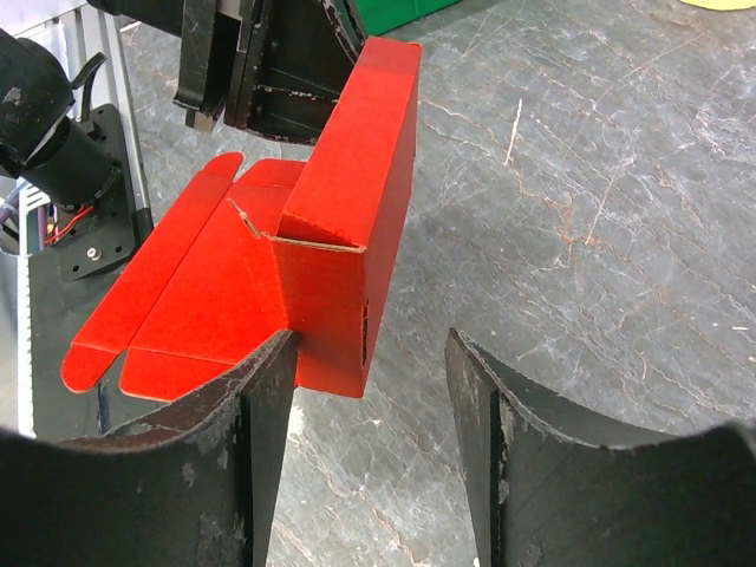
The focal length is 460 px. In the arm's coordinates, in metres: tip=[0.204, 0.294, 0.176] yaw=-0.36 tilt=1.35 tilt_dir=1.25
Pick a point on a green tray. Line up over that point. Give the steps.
Green tray: pixel (384, 17)
Where the gripper would land: (369, 340)
Gap right in the picture ~ -0.009 m (measured parallel to the ground, though from here the point appears right of the landing spot)
Gap up in the picture ~ 0.366 m
Picture right, in the arm's axes = (cos(yaw), sin(yaw)) = (cos(-0.36), sin(-0.36)) = (0.936, -0.352)
Picture up, in the arm's axes = (-sin(yaw), cos(yaw)) = (0.352, 0.936)
Move = gap right * picture right + gap up * picture up = -0.009 * (0.936, -0.352) + 0.366 * (0.352, 0.936) = (0.120, 0.346) m
Target = tip + move = (0.204, 0.294) + (0.120, 0.346) = (0.324, 0.640) m
Length of the move = sqrt(0.120**2 + 0.346**2) = 0.366 m
Lined up already (within 0.02 m)? 0.366 >= 0.02, so no
